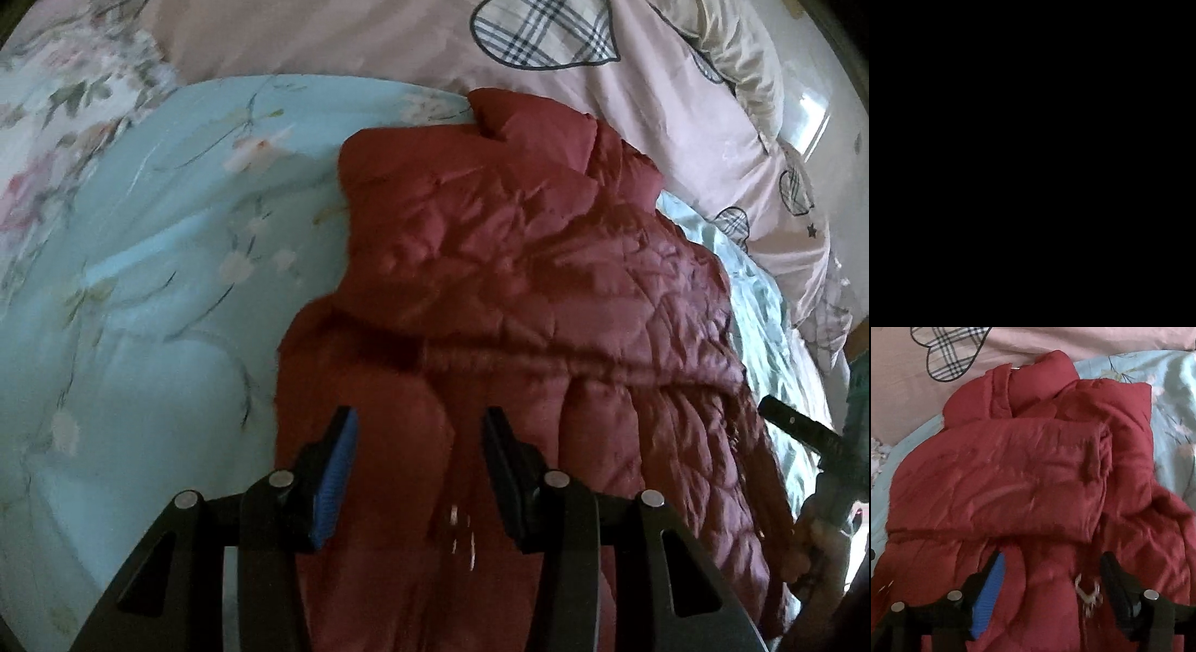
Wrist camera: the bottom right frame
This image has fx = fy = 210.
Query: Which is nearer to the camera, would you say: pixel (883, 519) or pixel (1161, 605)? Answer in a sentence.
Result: In this photo, of pixel (883, 519) and pixel (1161, 605), the one closer to the camera is pixel (1161, 605).
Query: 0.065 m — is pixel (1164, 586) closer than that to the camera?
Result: no
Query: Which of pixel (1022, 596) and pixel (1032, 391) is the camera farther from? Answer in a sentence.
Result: As for pixel (1022, 596) and pixel (1032, 391), the farther away is pixel (1032, 391).
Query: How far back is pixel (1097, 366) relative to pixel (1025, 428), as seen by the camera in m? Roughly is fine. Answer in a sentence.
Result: The distance from the camera to pixel (1097, 366) minus the distance to pixel (1025, 428) comes out to 0.11 m.
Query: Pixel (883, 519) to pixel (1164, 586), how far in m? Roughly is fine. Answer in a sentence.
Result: The actual distance between pixel (883, 519) and pixel (1164, 586) is close to 0.58 m.
